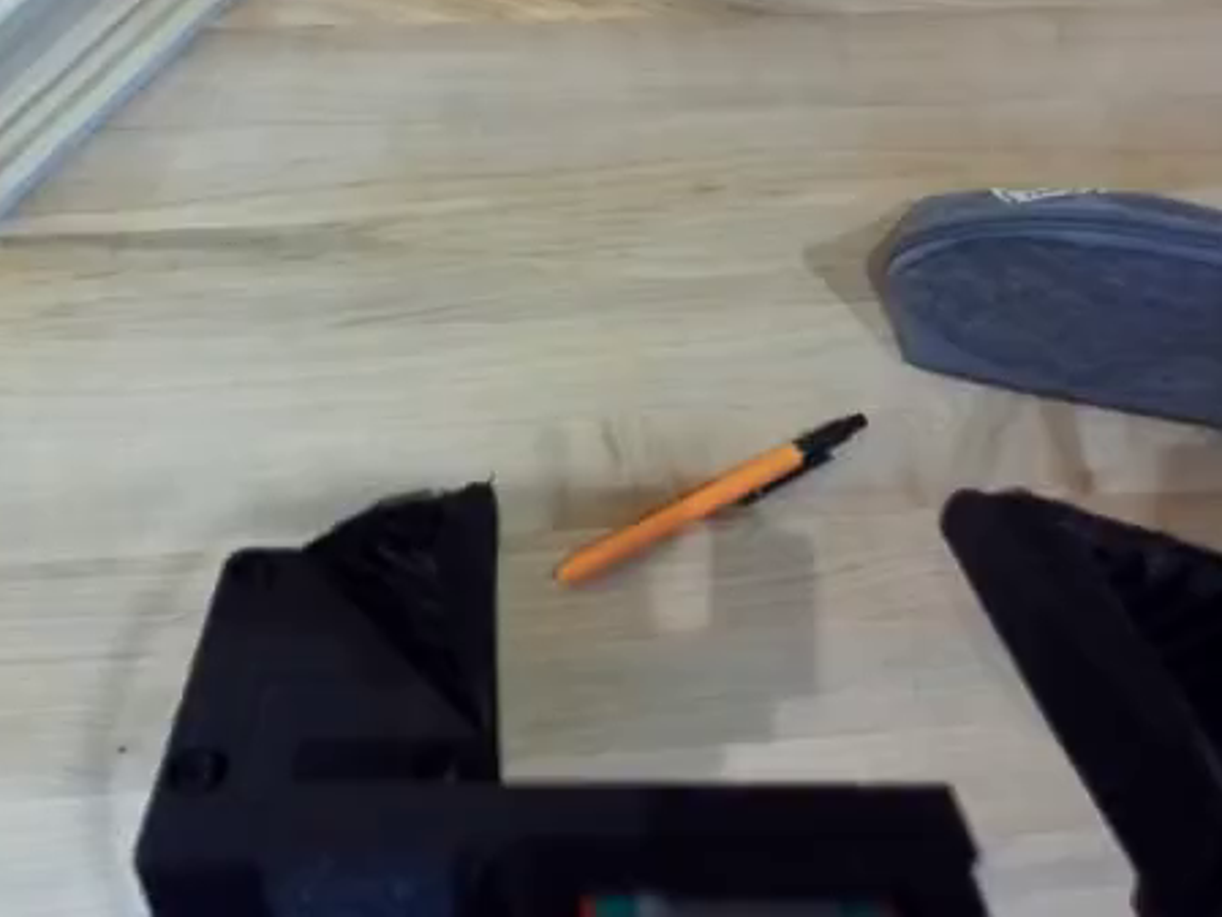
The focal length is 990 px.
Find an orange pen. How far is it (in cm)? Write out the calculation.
Location: (711, 499)
Opposite edges: (558, 580), (867, 420)
Apparent span = √((867 − 558)² + (580 − 420)²) = 348 px
Physical span ≈ 14.9 cm
Distance from the camera = focal length × physical span ÷ apparent span = 990 × 14.9 ÷ 348 = 42.4 cm
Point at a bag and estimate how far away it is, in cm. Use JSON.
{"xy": [1136, 306], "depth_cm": 36.5}
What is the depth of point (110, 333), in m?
0.416
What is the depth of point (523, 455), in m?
0.419
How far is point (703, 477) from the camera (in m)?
0.422
